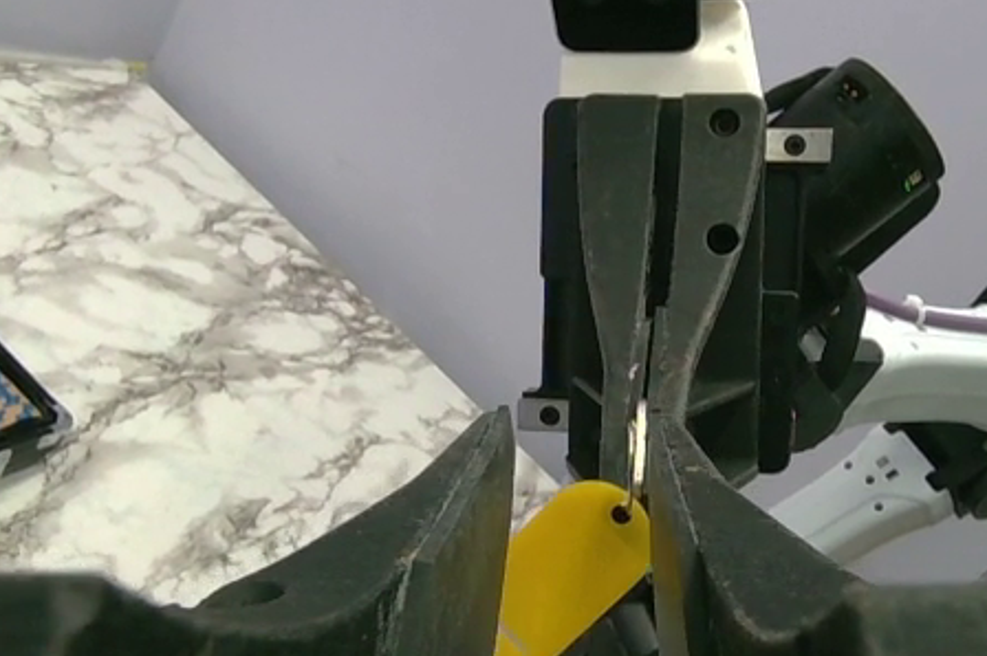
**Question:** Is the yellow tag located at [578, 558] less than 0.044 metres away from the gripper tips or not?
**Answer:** yes

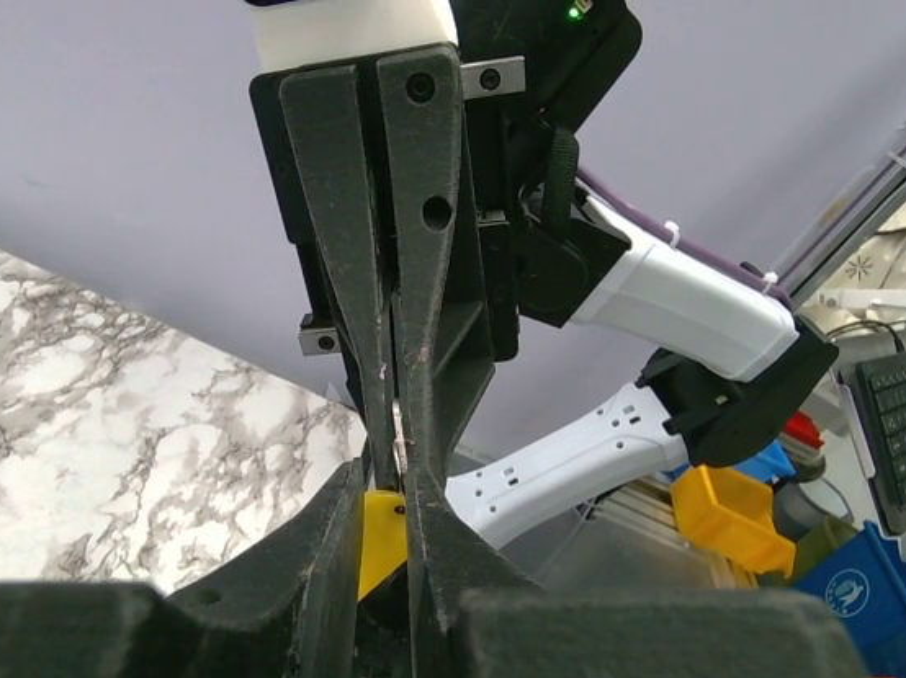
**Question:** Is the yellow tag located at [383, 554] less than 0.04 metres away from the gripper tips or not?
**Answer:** yes

